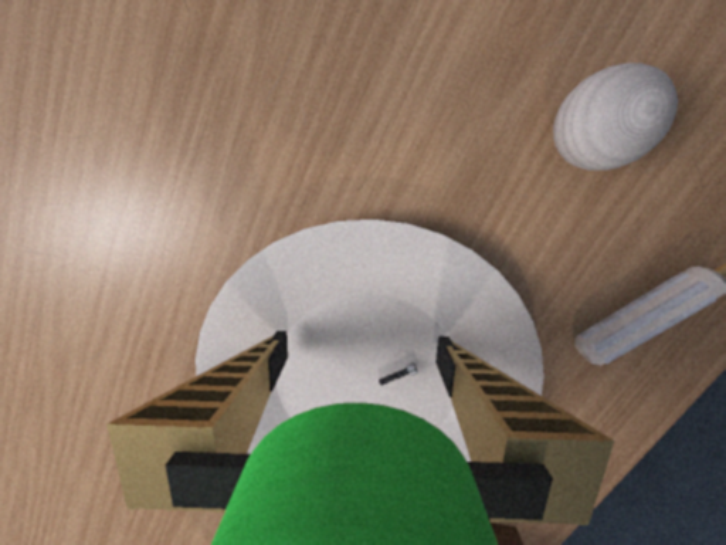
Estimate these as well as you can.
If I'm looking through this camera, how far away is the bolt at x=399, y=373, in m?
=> About 0.189 m
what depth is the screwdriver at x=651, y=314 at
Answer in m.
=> About 0.163 m
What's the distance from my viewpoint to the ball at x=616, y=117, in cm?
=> About 11.9 cm
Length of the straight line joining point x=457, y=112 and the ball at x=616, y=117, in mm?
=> About 67 mm
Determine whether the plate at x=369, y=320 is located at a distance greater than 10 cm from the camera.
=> Yes
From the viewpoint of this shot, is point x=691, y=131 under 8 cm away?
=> No
